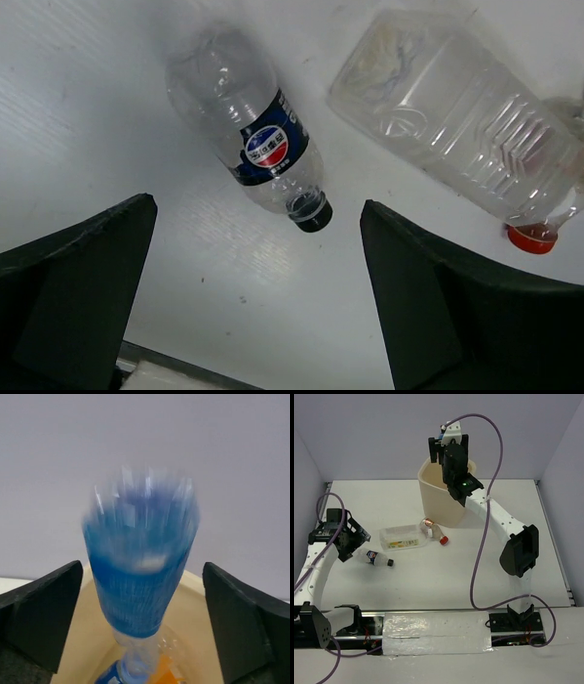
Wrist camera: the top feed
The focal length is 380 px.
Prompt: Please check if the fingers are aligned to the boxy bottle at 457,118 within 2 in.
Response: no

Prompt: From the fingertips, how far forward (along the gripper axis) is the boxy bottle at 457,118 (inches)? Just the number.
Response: 3.2

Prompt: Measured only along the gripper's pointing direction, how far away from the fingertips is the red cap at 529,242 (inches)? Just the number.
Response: 3.7

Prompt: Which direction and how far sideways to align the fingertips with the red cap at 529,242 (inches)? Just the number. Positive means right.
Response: 10.1

